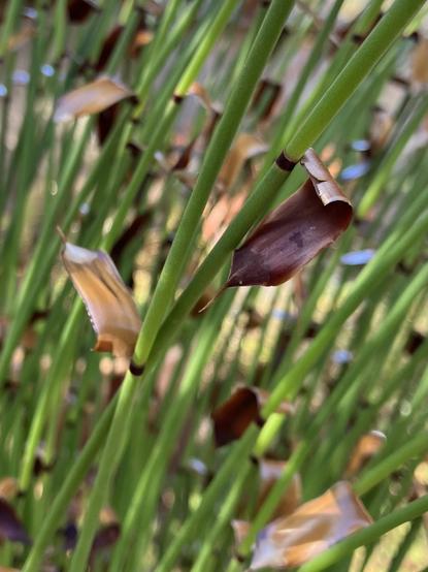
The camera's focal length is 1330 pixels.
To grasp the dry leaf fragment @ (293,230), what opening width is needed?
Answer: About 1.1 cm, judging by the image.
